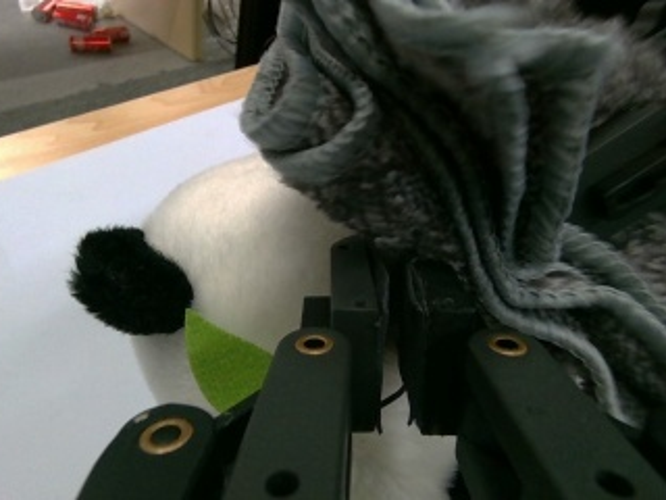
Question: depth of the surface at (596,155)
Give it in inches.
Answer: Around 3.7 in

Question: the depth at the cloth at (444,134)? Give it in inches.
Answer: Around 3.6 in

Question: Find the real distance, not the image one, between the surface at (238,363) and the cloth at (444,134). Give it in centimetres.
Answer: Around 7.4 cm

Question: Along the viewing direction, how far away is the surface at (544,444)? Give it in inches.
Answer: Around 2.0 in

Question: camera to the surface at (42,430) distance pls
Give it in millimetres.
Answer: Around 199 mm

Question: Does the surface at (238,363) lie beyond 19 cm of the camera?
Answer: No

